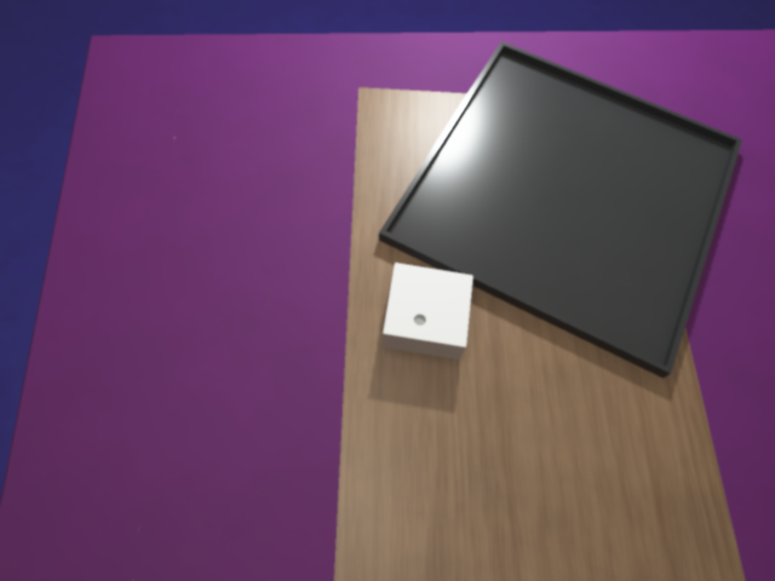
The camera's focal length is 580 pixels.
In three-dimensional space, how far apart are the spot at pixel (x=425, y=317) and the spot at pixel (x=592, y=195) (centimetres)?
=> 20.9cm.
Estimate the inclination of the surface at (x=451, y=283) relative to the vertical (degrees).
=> 90 deg.
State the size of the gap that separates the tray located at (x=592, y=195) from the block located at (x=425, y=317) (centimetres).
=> 0.7cm.
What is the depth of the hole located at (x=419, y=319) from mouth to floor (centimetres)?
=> 0.9cm.
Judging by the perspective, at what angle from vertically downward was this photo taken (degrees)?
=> 27 deg.
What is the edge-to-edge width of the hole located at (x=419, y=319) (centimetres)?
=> 1.0cm.
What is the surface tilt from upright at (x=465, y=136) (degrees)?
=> 90 deg.
